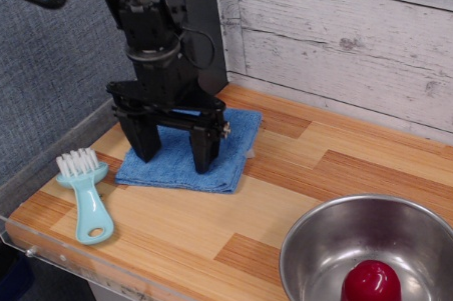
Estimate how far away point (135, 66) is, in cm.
45.3
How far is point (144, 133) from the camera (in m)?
0.515
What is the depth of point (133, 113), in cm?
49.4
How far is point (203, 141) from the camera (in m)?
0.482
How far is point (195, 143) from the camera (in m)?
0.487
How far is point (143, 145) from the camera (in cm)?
51.7
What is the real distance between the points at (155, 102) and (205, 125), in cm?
4.2
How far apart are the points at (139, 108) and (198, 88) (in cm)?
5.4
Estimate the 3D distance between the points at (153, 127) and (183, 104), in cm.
6.7
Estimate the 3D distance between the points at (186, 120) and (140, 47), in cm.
7.1
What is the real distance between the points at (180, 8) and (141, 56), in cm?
4.5
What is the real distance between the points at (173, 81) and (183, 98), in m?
0.019
